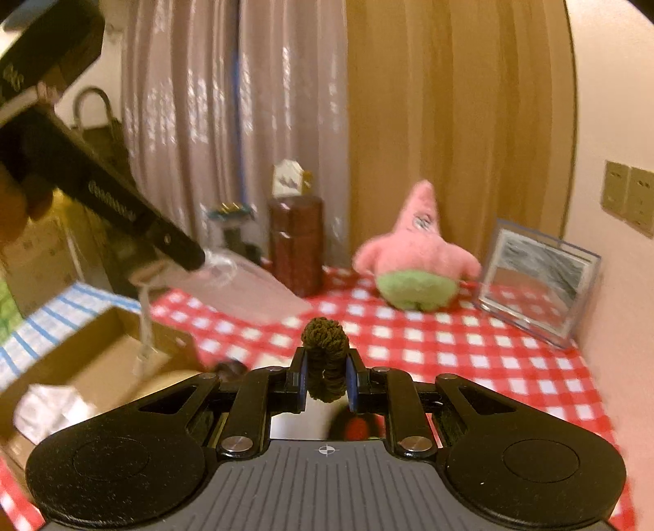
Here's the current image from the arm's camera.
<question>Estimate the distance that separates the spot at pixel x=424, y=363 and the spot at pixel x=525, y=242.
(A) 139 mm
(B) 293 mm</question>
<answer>(B)</answer>
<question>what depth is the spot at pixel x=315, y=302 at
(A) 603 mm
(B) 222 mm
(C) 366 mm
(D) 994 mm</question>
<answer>(A)</answer>
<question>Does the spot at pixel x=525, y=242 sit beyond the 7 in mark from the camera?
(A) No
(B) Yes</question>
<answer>(B)</answer>
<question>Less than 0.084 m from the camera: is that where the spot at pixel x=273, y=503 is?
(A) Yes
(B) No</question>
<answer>(A)</answer>
